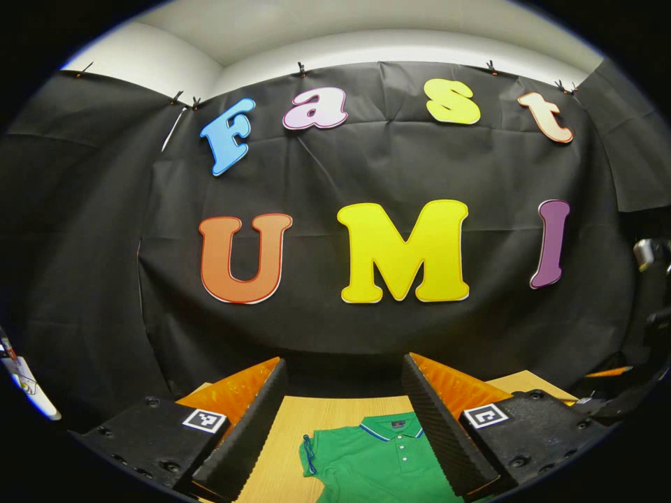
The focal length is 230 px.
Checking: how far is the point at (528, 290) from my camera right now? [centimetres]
Roughly 47.1cm

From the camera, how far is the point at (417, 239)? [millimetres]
Roughly 549mm

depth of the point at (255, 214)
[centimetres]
Roughly 60.5cm

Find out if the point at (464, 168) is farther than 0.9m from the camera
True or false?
False

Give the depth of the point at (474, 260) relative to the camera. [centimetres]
Roughly 51.8cm

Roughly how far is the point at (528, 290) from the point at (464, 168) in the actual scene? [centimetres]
Roughly 45.6cm

